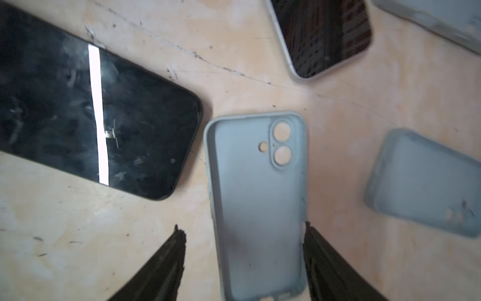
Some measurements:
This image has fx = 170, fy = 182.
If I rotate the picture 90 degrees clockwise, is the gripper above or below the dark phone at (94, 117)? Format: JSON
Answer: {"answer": "below"}
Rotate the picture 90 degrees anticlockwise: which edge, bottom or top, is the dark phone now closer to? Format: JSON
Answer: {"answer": "bottom"}
